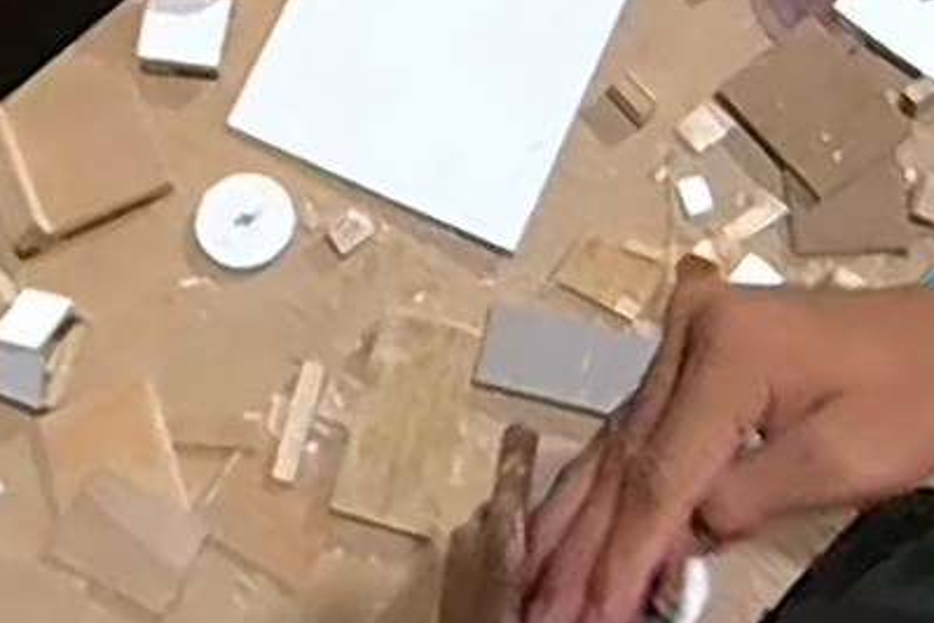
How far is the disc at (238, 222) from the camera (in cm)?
79.7
